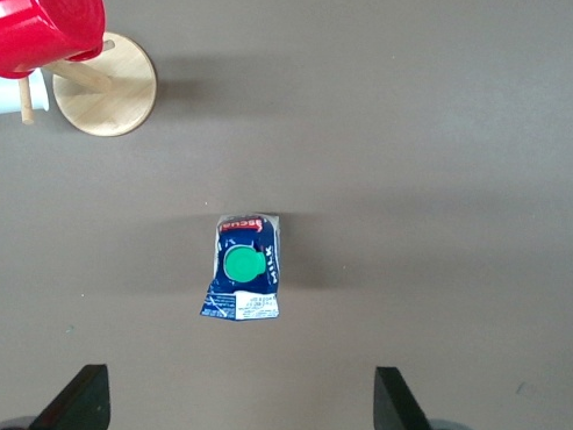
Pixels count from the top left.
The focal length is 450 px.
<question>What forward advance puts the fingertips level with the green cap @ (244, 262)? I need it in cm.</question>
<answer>23.1 cm</answer>
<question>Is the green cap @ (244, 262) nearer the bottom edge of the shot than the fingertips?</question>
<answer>no</answer>
